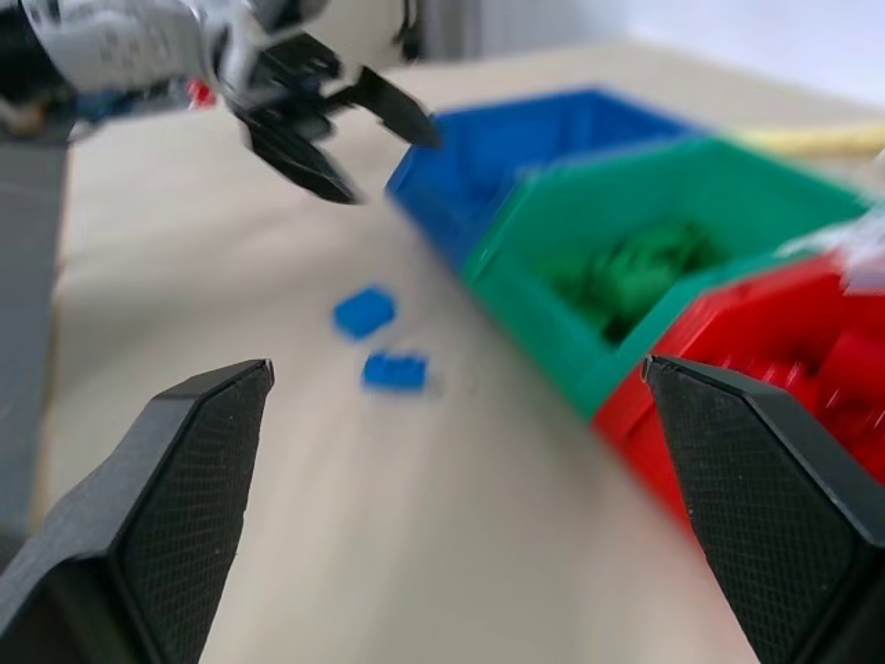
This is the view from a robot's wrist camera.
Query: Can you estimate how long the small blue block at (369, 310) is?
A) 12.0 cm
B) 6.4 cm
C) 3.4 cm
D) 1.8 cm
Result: C) 3.4 cm
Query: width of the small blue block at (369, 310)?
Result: 2.4 cm
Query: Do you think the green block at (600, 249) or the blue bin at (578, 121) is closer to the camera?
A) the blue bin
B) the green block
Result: B) the green block
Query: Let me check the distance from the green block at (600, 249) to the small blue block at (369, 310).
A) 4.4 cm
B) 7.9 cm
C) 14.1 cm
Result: C) 14.1 cm
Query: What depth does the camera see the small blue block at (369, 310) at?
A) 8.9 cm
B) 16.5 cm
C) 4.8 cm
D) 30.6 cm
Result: D) 30.6 cm
